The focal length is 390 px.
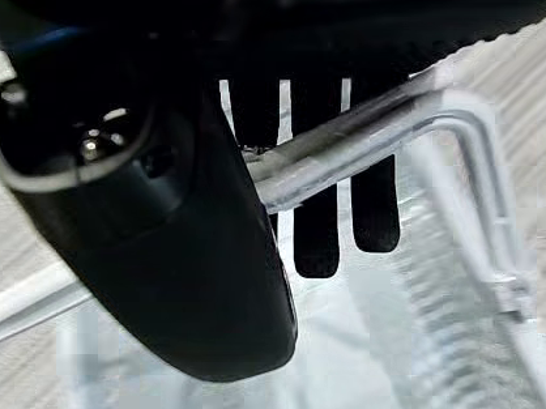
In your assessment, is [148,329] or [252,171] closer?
[148,329]

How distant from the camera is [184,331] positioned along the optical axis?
0.256 feet

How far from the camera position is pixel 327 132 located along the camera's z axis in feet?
0.332

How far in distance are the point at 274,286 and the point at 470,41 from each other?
0.057 metres

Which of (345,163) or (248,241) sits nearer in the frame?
(248,241)

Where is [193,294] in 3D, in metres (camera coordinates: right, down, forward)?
(-0.014, 0.016, 0.070)

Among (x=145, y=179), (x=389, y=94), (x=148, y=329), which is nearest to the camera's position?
(x=145, y=179)

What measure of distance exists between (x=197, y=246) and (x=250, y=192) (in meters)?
0.015

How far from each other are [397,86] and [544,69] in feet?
2.786

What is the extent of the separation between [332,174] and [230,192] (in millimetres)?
45

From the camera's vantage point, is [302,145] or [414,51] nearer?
[414,51]

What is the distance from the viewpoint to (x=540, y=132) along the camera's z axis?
697 millimetres

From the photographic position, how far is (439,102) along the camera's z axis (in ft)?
0.344

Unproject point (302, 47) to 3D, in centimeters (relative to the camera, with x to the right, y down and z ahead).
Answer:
(0.5, -2.4, 5.9)

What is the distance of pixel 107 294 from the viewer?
0.068 metres

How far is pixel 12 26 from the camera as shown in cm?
5.5

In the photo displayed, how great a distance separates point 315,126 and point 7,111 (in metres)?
0.069

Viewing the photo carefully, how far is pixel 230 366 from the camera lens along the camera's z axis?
0.293ft

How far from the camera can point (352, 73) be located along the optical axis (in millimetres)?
76

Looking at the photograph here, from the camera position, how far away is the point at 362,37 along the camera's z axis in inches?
2.27

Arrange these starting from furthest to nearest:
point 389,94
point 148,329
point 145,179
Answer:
point 389,94, point 148,329, point 145,179

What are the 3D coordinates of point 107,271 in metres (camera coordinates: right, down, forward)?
(-0.026, 0.011, 0.064)
